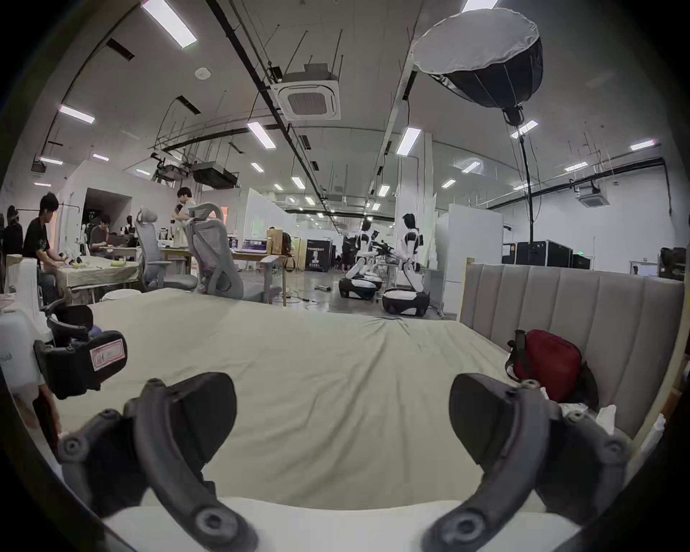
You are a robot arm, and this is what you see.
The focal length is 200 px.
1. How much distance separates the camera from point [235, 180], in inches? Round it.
approximately 236 in
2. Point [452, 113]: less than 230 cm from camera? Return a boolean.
false
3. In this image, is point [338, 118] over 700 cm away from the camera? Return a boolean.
false
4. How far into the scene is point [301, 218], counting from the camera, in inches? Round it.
approximately 294 in
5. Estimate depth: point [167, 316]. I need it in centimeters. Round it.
approximately 66 cm
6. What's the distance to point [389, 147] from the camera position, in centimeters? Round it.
approximately 555 cm
